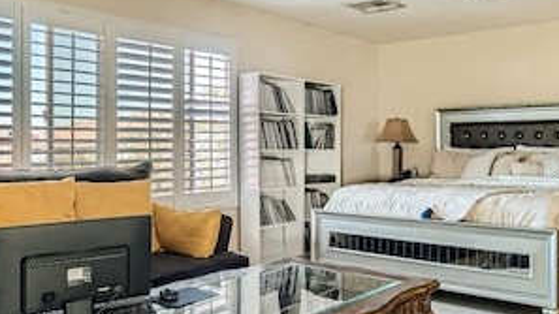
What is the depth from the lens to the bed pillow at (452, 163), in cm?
584.2
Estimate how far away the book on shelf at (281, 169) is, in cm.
522.7
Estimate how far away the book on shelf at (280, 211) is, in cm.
517.8
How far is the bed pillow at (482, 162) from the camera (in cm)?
552.5
